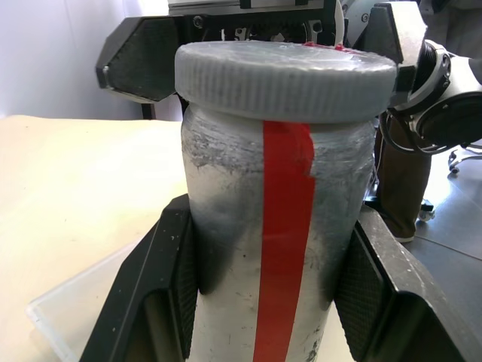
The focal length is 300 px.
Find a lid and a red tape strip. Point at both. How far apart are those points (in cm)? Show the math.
Lid: at (253, 79), depth ≈ 5.4 cm
Red tape strip: at (288, 143), depth ≈ 5.6 cm
Offset in the image plane ≈ 1.3 cm
Depth offset = 5.6 - 5.4 = 0.2 cm
Straight-line distance = sqrt(offset in the image plane^2 + depth offset^2) = sqrt(1.3^2 + 0.2^2) = 1.3 cm
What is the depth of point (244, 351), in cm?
8.2
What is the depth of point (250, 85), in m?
0.054
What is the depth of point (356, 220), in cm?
7.0
